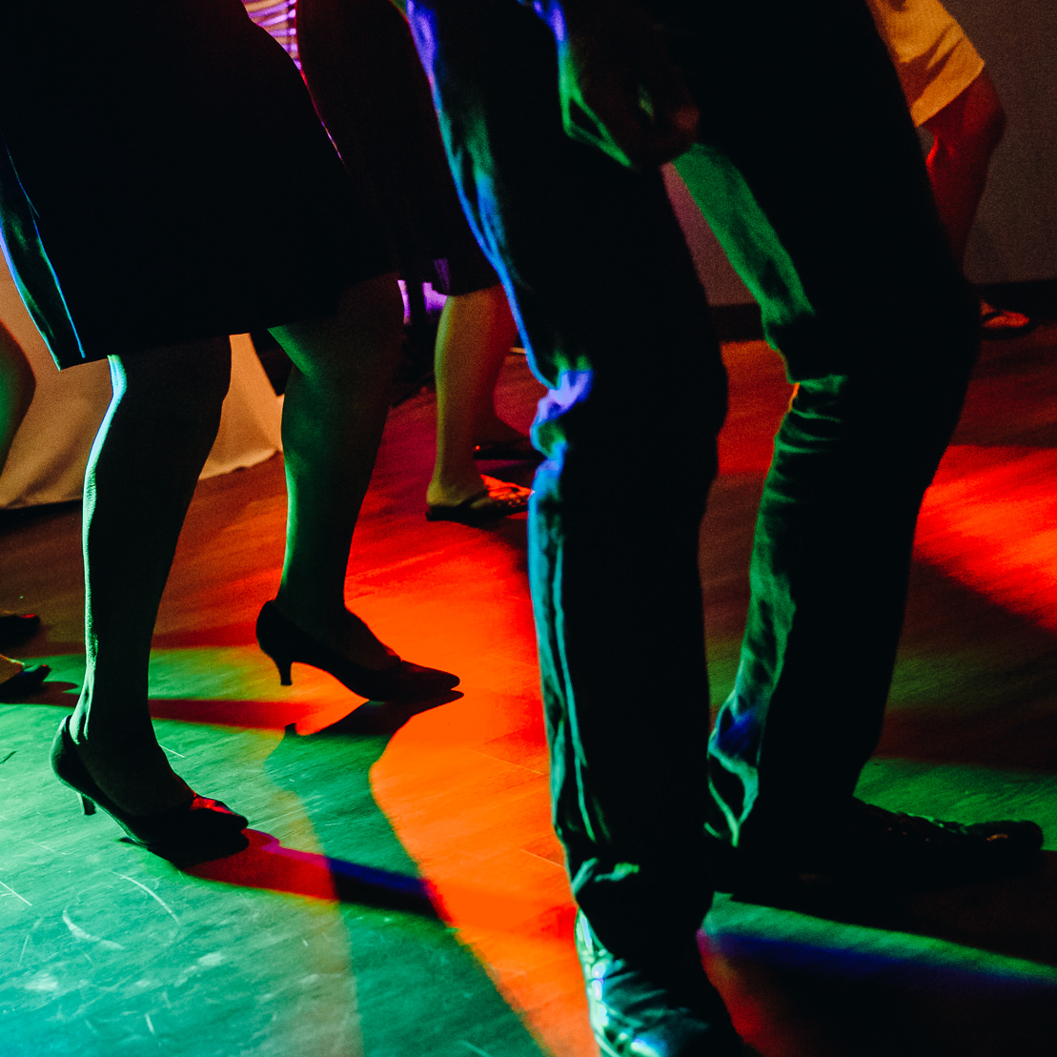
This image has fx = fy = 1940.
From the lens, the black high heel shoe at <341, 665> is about 210 cm away.
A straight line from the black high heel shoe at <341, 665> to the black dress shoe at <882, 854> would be 76 cm long.
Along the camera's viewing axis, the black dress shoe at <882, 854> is 155 cm out.
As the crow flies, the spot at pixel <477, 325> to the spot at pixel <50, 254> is 129 cm.
